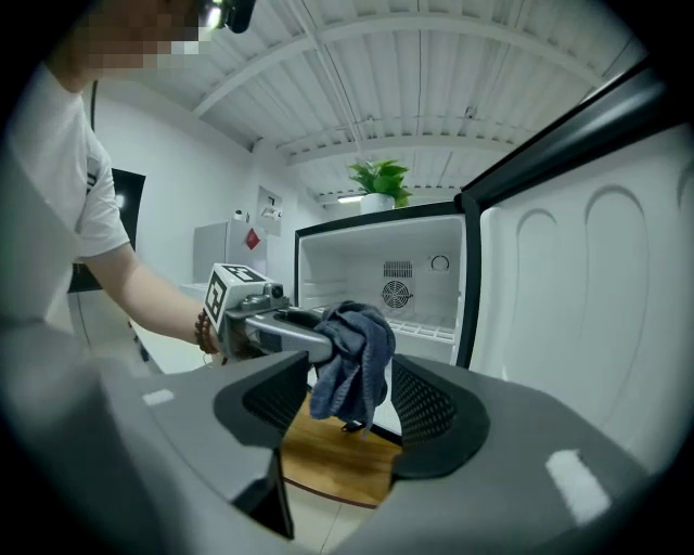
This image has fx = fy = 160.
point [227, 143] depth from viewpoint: 5 ft.
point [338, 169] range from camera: 9 ft.
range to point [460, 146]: 5 ft.
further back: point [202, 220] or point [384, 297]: Point [202, 220].
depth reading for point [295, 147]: 7 ft.
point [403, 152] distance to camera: 7 ft.
